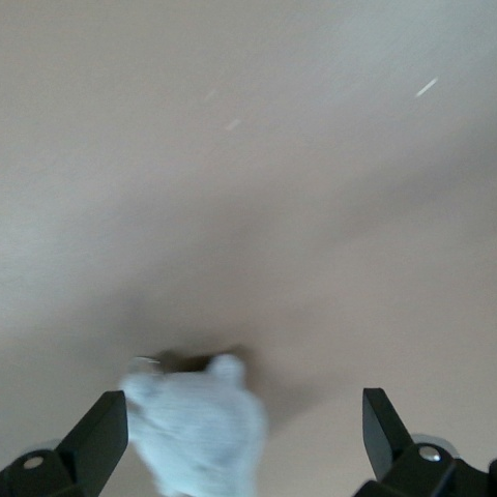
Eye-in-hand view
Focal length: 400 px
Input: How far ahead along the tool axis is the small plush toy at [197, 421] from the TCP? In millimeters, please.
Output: Looks like 108 millimeters.
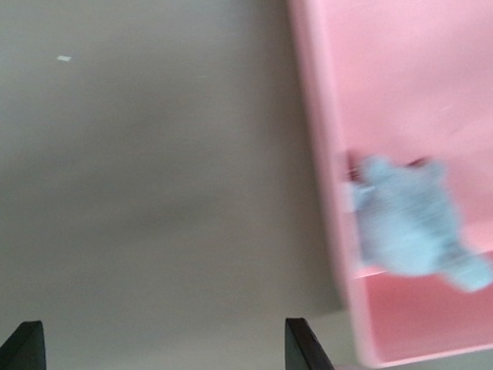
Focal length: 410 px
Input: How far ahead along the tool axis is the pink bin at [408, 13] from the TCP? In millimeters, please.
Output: Looks like 168 millimeters.
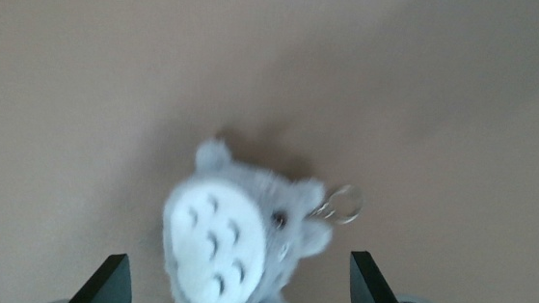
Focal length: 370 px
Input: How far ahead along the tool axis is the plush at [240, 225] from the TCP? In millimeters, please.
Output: Looks like 30 millimeters.
